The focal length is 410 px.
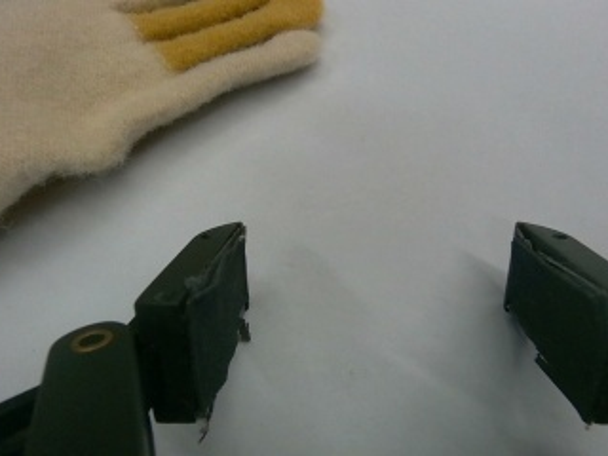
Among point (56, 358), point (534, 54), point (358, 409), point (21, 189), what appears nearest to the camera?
point (56, 358)

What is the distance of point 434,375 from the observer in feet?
0.33

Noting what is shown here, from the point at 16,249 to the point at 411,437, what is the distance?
0.12 metres

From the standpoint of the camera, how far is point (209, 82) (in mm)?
137

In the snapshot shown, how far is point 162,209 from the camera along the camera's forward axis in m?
0.13

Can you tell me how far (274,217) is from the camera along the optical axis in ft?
0.40

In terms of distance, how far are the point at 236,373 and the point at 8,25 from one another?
0.10 metres

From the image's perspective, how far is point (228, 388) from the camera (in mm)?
101

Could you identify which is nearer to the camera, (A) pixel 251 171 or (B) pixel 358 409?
(B) pixel 358 409

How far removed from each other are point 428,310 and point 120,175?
3.99 inches

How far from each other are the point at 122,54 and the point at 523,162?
0.423 ft

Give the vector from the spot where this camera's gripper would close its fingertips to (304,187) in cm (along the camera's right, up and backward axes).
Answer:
(-1.9, 1.9, -1.6)

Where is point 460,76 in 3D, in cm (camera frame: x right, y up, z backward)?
(5.7, 5.5, -14.6)

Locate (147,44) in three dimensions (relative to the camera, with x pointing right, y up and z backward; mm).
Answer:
(-51, 60, -140)

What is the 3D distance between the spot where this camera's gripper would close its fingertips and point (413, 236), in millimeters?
14

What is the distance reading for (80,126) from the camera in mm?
108

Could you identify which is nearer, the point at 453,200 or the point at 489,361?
the point at 489,361

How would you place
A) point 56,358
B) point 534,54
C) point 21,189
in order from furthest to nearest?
1. point 534,54
2. point 21,189
3. point 56,358

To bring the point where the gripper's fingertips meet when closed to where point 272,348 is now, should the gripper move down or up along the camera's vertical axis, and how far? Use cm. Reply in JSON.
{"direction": "down", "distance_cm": 2.4}

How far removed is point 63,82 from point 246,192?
5.3cm

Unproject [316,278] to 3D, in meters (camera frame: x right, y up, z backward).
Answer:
(0.004, -0.014, -0.113)

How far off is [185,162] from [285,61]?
4.9 centimetres

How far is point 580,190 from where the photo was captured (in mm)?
120

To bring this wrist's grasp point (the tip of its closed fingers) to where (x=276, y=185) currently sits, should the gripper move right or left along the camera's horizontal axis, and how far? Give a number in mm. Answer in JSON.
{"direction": "left", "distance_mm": 28}

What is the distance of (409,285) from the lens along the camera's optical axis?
110mm

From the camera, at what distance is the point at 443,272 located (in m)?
0.11

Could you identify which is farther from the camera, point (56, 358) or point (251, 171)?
point (251, 171)
